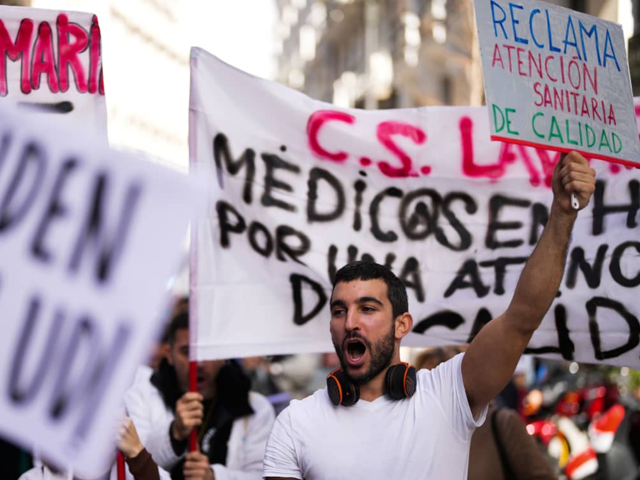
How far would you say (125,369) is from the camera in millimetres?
2014

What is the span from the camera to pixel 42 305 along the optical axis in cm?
210

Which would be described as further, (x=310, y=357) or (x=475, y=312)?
(x=310, y=357)

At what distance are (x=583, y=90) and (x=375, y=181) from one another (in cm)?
117

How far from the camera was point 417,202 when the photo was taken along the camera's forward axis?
15.8 feet

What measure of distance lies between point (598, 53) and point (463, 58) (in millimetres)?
19050

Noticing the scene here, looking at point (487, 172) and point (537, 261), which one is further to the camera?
point (487, 172)

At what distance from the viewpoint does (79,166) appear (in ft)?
7.15

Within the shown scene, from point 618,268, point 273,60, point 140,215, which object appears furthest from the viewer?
point 273,60

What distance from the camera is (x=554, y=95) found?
12.6 feet

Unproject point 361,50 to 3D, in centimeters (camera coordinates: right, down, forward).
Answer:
(161, -738, 4148)

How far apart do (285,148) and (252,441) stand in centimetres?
133

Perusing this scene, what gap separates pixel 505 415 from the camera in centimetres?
432

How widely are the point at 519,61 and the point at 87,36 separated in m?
1.79

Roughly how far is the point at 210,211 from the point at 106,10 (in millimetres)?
32590

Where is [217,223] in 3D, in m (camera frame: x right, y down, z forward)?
(-0.43, -0.07, 4.47)

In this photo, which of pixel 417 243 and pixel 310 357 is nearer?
pixel 417 243

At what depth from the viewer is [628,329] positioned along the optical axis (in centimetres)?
448

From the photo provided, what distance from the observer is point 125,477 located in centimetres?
479

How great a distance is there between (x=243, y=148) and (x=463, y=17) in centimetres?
1813

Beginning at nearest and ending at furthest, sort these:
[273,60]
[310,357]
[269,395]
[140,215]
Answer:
1. [140,215]
2. [269,395]
3. [310,357]
4. [273,60]

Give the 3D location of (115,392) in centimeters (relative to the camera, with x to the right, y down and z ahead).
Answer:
(-39, 29, 203)

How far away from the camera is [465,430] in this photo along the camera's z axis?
317 cm
